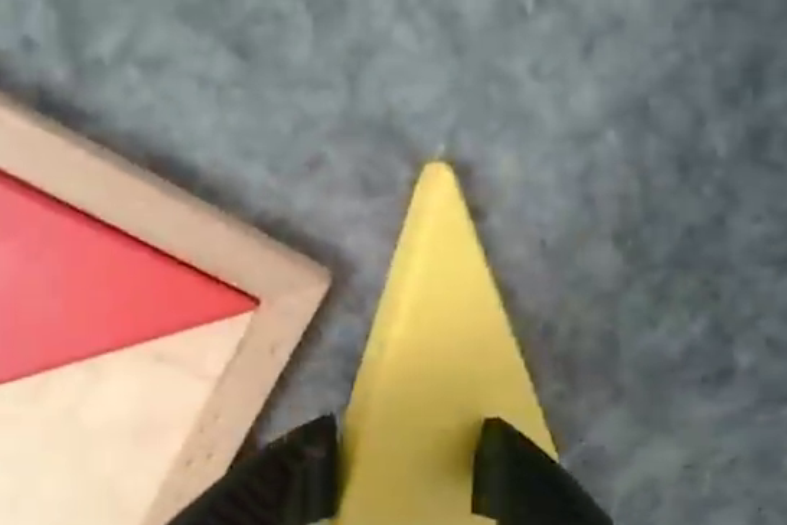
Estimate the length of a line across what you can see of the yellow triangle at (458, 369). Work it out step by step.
Actual span ≈ 3.4 cm
Edges: (367, 343), (534, 391)
Span in the image = √((534 - 367)² + (391 - 343)²) = 174 px
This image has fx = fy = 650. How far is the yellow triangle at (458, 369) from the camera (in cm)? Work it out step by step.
Distance = focal length · actual span / span in the image = 650 · 3.4 / 174 = 12.7 cm
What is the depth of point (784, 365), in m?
0.135
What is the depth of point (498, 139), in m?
0.117
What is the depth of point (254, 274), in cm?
11.4
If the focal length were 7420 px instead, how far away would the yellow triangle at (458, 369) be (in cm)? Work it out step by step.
Distance = focal length · actual span / span in the image = 7420 · 3.4 / 174 = 145.0 cm
